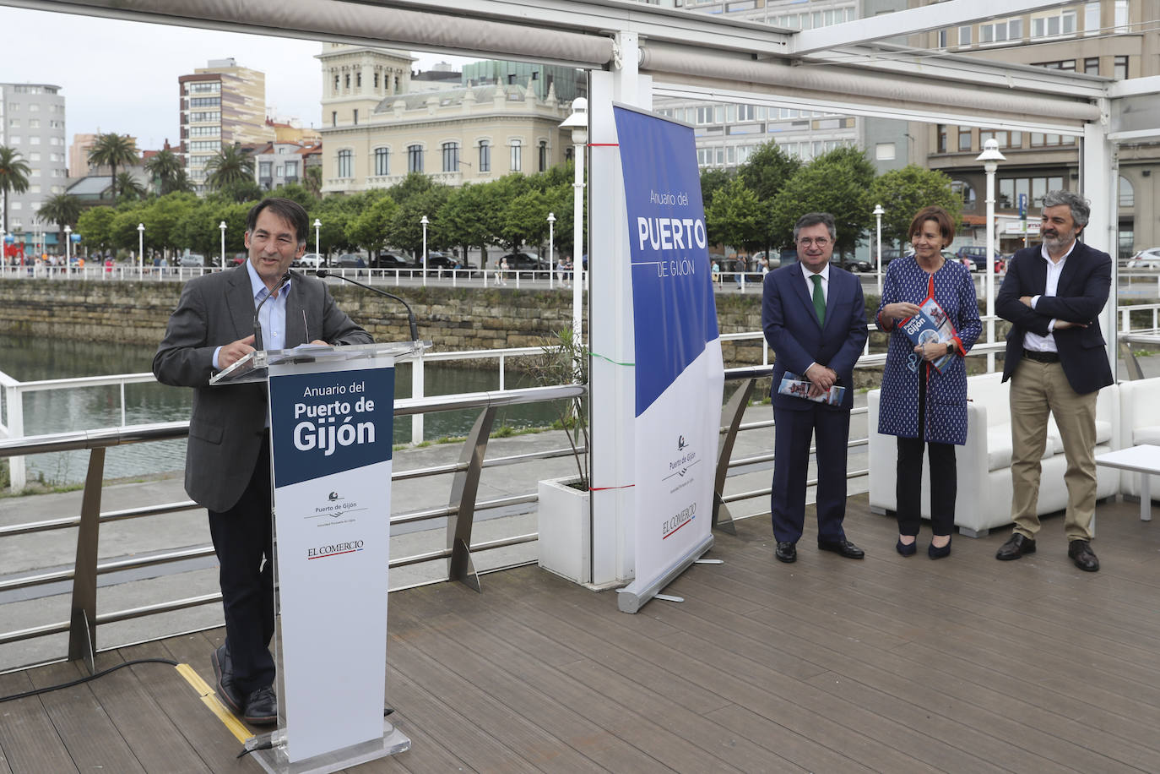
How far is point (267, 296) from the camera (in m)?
2.676
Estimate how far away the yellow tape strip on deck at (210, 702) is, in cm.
328.1
